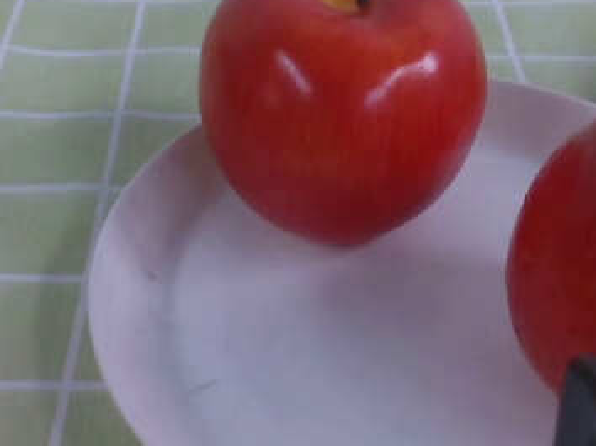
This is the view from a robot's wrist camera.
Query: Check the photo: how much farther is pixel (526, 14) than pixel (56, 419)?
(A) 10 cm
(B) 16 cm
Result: (B) 16 cm
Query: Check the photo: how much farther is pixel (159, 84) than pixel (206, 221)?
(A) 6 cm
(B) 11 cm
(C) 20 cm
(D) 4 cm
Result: (A) 6 cm
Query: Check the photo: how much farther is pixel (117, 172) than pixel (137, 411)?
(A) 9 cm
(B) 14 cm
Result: (A) 9 cm
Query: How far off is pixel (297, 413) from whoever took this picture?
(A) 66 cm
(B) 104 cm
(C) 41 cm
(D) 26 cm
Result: (D) 26 cm
